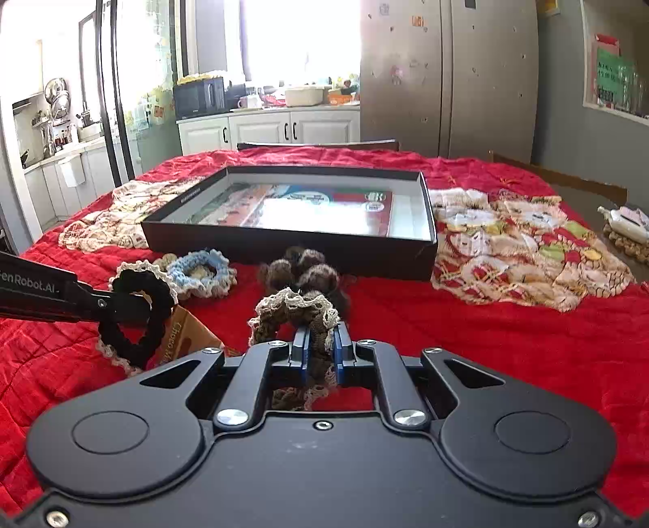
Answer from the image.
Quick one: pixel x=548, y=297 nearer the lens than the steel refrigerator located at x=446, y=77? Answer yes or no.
yes
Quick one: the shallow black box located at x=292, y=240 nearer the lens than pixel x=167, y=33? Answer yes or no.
yes
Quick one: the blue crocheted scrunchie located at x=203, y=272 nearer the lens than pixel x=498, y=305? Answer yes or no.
no
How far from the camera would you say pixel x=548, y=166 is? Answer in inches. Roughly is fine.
45in
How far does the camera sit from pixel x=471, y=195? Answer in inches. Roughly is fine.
17in
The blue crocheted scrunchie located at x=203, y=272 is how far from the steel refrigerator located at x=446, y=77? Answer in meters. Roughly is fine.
1.41m
